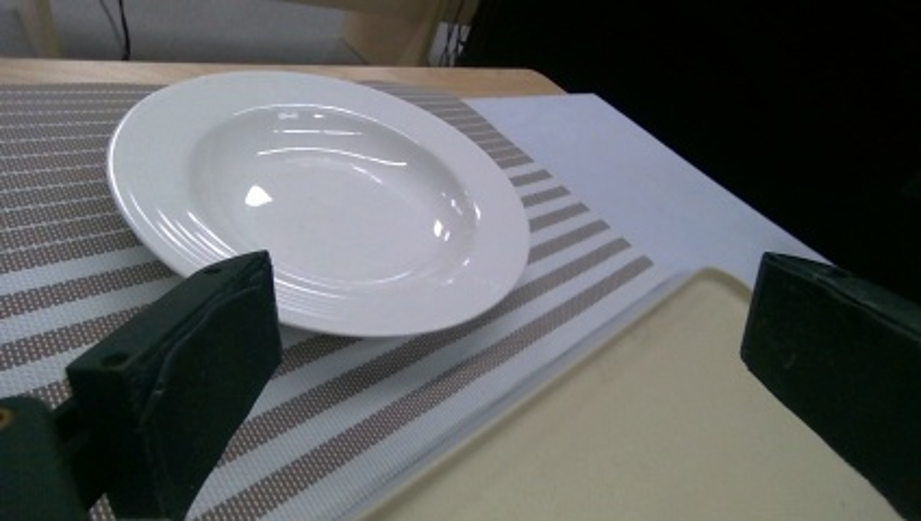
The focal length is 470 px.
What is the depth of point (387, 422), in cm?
19.7
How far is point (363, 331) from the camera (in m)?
0.184
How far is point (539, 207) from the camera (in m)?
0.370
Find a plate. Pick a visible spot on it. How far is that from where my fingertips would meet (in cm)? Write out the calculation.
Where the fingertips would meet: pixel (503, 287), depth ≈ 11.2 cm
Plate: pixel (313, 196), depth ≈ 27.6 cm
Forward = object depth - fingertip depth = 27.6 - 11.2 = 16.4 cm
Right of the fingertips ≈ -9.5 cm
Down from the fingertips ≈ -4.4 cm
Total distance = √(forward² + right² + down²) = √(16.4² + (-9.5)² + (-4.4)²) = 19.5 cm
